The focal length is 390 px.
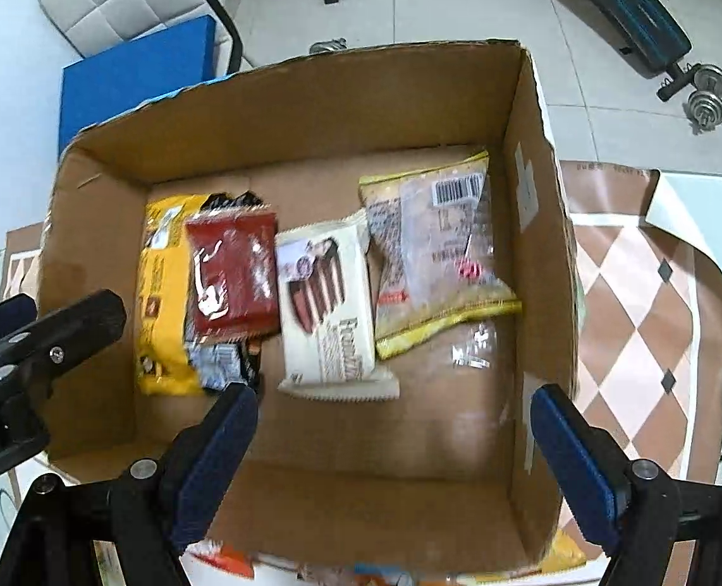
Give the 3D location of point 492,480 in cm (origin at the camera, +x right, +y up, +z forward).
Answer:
(9.1, -13.6, 24.3)

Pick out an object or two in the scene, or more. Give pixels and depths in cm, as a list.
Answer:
- box [541,296]: 18.6 cm

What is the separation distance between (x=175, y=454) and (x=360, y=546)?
0.141 metres

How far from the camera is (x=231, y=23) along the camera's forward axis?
30.55 inches

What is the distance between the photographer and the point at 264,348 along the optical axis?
0.976 feet

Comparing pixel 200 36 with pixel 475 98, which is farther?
pixel 200 36

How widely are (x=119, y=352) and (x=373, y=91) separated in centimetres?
31.2

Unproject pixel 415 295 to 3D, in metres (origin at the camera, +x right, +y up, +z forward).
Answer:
(0.031, -0.001, 0.226)

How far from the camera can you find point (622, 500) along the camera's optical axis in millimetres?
58

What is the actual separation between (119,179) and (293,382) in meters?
0.256

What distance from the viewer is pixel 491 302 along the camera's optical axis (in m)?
0.220

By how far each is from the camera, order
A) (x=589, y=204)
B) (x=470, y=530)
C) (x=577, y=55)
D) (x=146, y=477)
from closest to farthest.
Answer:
(x=146, y=477), (x=470, y=530), (x=589, y=204), (x=577, y=55)

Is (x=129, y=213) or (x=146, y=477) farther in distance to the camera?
(x=129, y=213)

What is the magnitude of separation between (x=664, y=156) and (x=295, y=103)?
4.066ft

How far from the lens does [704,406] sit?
0.212 m

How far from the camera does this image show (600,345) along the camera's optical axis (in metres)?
0.244

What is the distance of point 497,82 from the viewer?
198 millimetres

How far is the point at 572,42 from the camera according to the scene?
40.23 inches
